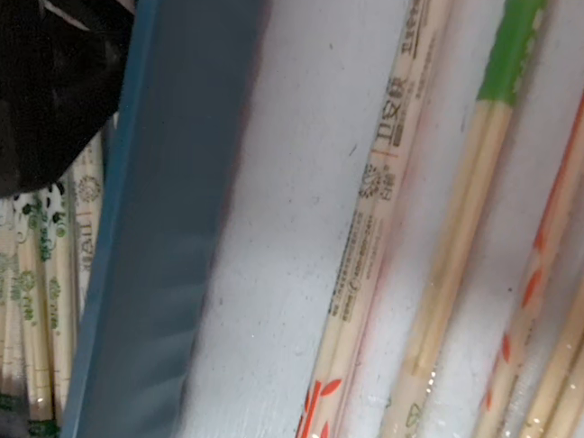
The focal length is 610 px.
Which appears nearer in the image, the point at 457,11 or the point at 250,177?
the point at 457,11

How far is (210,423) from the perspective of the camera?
0.21m

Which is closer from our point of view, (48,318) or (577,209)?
(577,209)

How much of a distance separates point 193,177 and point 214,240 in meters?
0.03

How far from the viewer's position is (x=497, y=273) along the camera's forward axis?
0.541 feet

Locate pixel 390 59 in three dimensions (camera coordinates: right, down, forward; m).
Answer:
(0.030, -0.043, 0.185)

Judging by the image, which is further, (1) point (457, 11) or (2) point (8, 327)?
(2) point (8, 327)

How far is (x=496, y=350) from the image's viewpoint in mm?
165

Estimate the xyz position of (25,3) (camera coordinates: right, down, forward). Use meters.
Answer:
(-0.062, -0.046, 0.149)

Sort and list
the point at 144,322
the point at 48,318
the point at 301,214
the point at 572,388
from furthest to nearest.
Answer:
the point at 48,318, the point at 301,214, the point at 144,322, the point at 572,388

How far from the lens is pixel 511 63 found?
0.16m

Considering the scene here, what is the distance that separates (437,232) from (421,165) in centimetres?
1.9

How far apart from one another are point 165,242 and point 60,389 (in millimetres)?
101

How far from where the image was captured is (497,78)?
16.4cm

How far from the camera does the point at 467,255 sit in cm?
16.7

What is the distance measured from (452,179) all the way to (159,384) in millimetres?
106

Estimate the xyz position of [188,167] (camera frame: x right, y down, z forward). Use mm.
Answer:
(-29, -13, 178)

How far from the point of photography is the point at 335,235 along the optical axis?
189 mm

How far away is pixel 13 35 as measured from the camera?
0.474ft

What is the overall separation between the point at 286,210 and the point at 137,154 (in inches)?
2.31

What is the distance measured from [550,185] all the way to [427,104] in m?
0.04

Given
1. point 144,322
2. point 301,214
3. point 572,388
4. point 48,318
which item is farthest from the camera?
point 48,318

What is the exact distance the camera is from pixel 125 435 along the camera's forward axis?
6.96 inches
